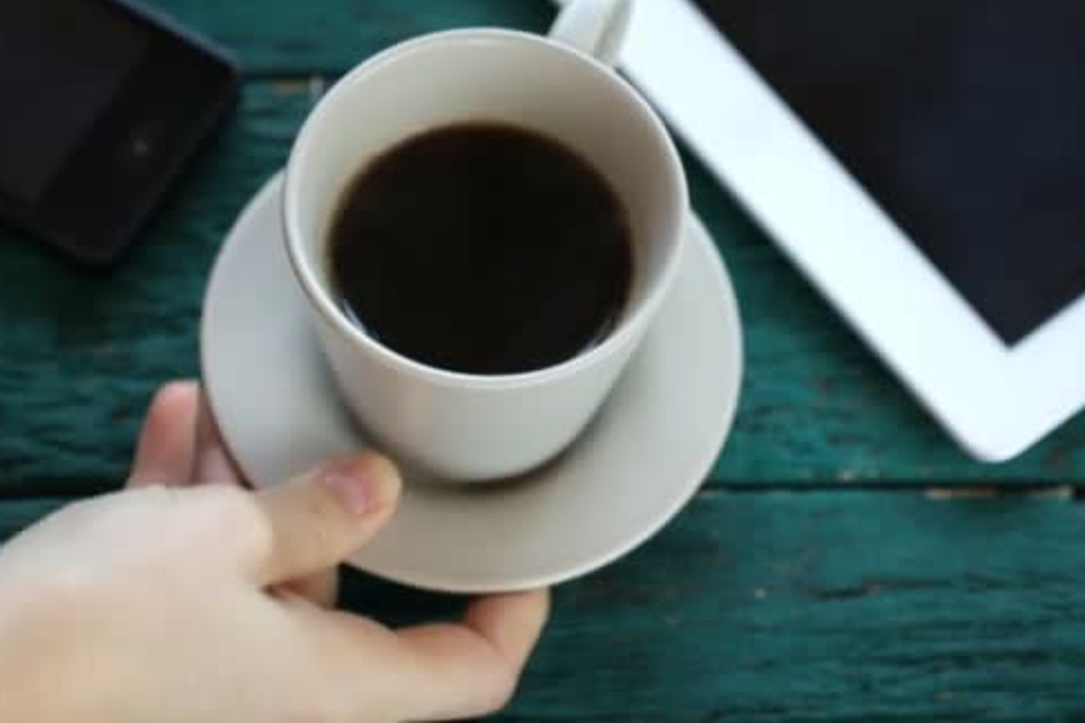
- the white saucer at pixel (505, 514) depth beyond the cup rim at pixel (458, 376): 75 millimeters
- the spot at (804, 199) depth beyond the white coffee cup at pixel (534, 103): 80 millimeters
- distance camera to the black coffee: 462 millimeters
